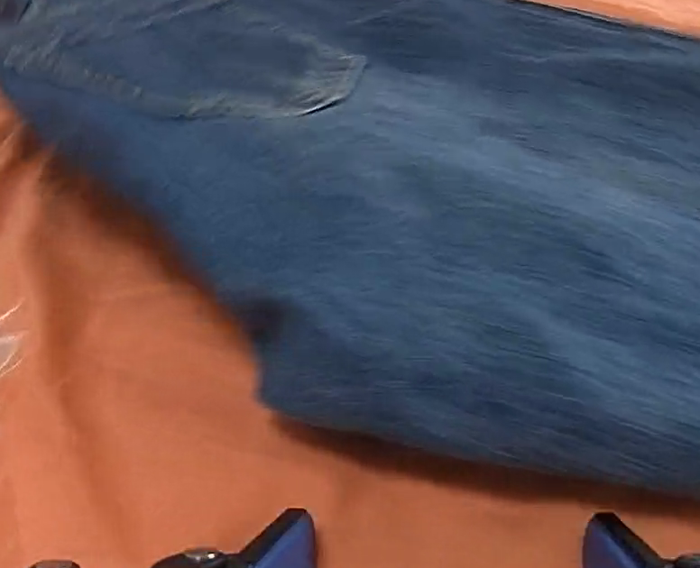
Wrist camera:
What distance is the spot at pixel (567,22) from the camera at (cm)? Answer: approx. 33 cm
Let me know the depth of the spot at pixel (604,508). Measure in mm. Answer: approx. 146 mm
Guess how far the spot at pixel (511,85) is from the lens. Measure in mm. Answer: approx. 303 mm
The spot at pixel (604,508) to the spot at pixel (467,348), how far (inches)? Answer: approx. 2 in
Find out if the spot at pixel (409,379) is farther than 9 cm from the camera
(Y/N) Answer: Y
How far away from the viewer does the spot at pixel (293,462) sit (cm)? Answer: approx. 18 cm
